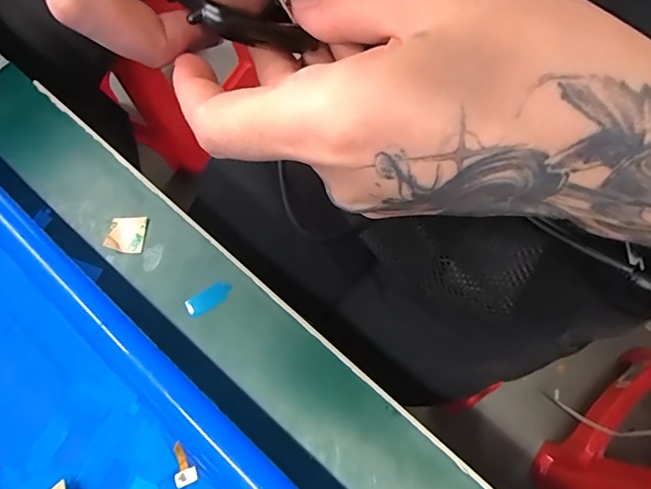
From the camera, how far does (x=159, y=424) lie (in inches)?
5.56

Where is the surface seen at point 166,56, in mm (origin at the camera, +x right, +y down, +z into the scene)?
(-55, -65, 150)

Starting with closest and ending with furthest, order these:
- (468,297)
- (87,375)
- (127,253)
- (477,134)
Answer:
(477,134) → (87,375) → (127,253) → (468,297)

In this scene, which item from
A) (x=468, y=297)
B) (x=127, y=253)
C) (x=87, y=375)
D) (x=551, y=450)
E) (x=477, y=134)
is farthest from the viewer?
(x=551, y=450)

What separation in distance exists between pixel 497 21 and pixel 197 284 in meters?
0.129

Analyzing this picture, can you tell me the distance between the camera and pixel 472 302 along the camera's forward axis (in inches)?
11.16

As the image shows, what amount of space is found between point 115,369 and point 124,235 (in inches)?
2.13

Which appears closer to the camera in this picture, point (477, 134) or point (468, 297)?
point (477, 134)

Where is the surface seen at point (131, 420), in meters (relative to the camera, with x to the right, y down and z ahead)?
(-0.064, 0.058, 0.143)

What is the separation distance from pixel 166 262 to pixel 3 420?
0.246ft

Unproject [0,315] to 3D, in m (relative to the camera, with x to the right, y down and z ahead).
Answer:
(-0.124, 0.027, 0.165)

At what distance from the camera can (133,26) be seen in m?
0.138

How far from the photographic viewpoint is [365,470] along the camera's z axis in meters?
0.139

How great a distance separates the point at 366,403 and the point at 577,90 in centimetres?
10.8

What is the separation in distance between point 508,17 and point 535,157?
0.113 feet

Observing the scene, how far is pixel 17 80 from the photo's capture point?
0.218 meters

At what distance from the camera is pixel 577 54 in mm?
102

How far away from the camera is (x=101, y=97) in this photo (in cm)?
70.3

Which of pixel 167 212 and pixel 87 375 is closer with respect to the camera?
pixel 87 375

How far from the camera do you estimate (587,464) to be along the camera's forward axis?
64.2 cm

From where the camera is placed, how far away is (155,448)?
13.9 centimetres

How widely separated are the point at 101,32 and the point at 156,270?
84 mm

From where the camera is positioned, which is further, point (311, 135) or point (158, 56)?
point (158, 56)
